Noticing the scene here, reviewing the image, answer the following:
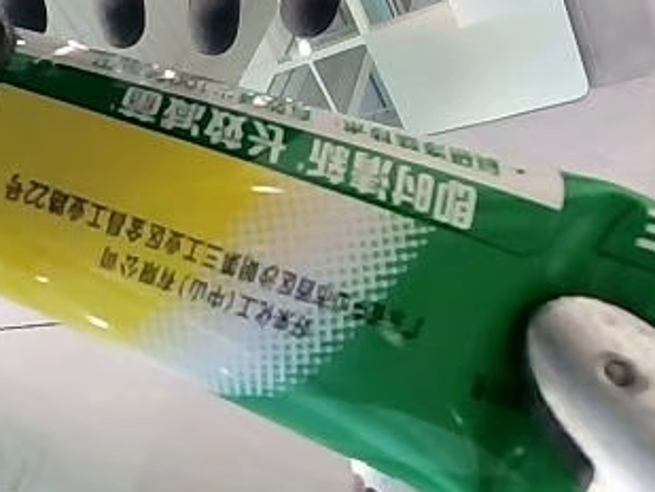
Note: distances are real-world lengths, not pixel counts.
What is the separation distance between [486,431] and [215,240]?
4.7 centimetres

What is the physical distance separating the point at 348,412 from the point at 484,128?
0.56 meters

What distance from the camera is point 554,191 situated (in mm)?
123

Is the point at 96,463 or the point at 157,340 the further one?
the point at 96,463

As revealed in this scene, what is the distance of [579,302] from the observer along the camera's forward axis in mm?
111

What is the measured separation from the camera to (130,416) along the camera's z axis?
110.9 centimetres

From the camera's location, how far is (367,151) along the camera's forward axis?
0.384 ft

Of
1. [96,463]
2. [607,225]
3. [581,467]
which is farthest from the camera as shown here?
[96,463]

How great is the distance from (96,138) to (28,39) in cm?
2.5

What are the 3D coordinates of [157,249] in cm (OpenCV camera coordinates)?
(-2.7, 0.1, 10.6)

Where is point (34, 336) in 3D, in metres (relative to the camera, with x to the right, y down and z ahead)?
(-0.459, 0.148, 1.005)

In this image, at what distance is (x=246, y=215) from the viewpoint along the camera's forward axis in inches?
4.21

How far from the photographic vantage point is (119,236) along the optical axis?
0.353 ft

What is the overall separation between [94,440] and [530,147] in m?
0.94

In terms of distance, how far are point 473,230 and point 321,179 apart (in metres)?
0.03

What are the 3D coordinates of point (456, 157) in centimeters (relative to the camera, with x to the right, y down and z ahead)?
(2.1, -1.5, 12.3)

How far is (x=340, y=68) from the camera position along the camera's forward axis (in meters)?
0.60

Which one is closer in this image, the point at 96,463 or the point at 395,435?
the point at 395,435

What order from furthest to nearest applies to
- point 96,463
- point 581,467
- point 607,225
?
point 96,463 > point 607,225 > point 581,467

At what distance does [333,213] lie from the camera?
111mm

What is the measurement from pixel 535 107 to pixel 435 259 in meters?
0.52

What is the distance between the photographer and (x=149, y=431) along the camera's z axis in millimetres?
1130

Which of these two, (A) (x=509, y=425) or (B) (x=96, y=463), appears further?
(B) (x=96, y=463)
